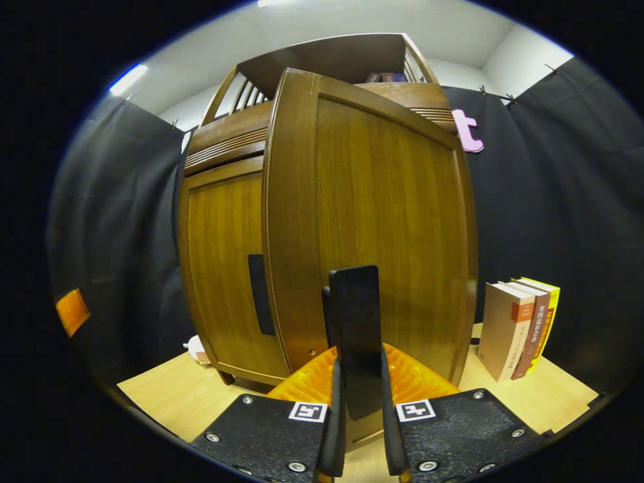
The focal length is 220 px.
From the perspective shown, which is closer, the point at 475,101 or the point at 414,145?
the point at 414,145

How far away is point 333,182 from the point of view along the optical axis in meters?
0.190

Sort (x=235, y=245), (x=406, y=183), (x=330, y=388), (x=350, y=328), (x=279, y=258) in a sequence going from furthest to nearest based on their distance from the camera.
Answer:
(x=235, y=245) → (x=406, y=183) → (x=279, y=258) → (x=350, y=328) → (x=330, y=388)

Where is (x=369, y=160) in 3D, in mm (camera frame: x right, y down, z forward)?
(48, -98, 209)

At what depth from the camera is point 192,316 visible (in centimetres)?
41.7

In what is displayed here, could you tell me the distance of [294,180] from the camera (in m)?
0.171

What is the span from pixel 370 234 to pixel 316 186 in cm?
7.6

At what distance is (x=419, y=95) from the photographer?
0.281m

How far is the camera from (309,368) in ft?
0.365

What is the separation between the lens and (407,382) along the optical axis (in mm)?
81

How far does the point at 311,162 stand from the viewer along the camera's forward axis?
178 mm

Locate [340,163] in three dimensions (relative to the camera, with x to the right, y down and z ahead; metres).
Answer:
(0.015, -0.085, 0.193)

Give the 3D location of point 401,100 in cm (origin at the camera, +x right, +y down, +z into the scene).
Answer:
(12.9, -29.4, 29.1)

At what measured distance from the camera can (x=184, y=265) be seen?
408 mm

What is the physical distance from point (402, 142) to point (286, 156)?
153mm

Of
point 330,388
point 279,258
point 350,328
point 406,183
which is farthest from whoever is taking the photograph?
point 406,183

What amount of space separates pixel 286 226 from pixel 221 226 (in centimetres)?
27.5

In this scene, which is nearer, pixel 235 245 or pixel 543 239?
pixel 235 245

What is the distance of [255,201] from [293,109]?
0.225 m

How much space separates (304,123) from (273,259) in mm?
141

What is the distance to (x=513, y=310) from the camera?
0.303 m

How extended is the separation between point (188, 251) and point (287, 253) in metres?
0.361

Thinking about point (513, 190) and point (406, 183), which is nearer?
point (406, 183)
